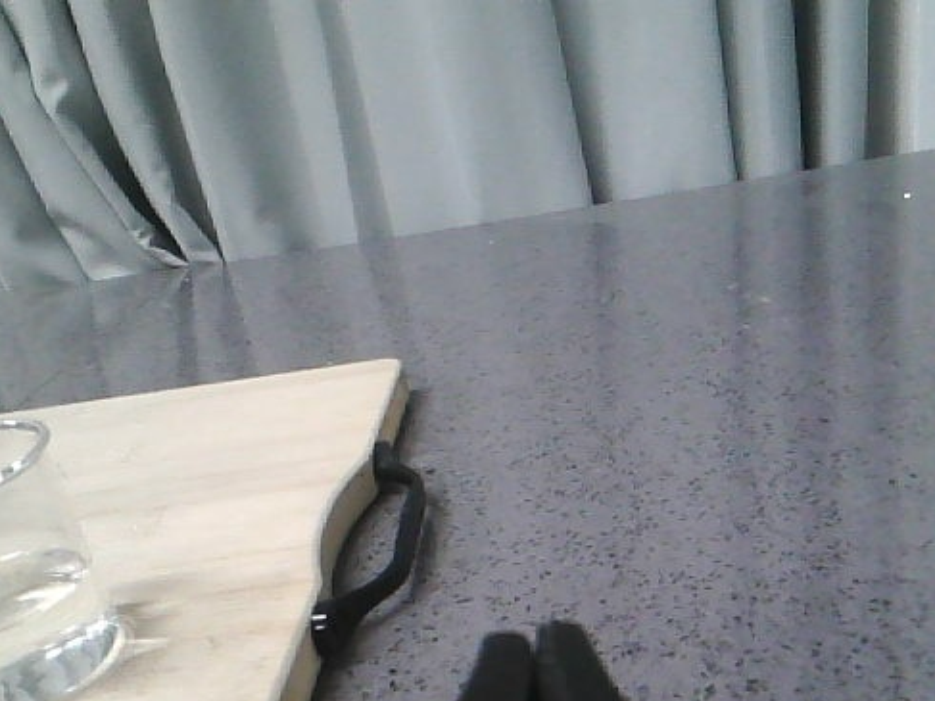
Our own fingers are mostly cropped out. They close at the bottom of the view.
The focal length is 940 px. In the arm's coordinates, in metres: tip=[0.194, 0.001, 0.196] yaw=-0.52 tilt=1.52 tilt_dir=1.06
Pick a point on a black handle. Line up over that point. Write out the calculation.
Black handle: pixel (336, 615)
Where the gripper would land: below the image
Error right in the image ≈ -0.070 m
Error up in the image ≈ 0.126 m
Image right, in the arm's axes = (cos(yaw), sin(yaw)) = (cos(-0.52), sin(-0.52)) = (0.868, -0.497)
Image up, in the arm's axes = (-sin(yaw), cos(yaw)) = (0.497, 0.868)
Move = error right * image right + error up * image up = -0.070 * (0.868, -0.497) + 0.126 * (0.497, 0.868) = (0.002, 0.144) m
Target = tip + move = (0.194, 0.001) + (0.002, 0.144) = (0.196, 0.145) m
Distance to move = sqrt(0.002^2 + 0.144^2) = 0.144 m
Lined up before the move (within 0.02 m)? 0.144 >= 0.02, so no
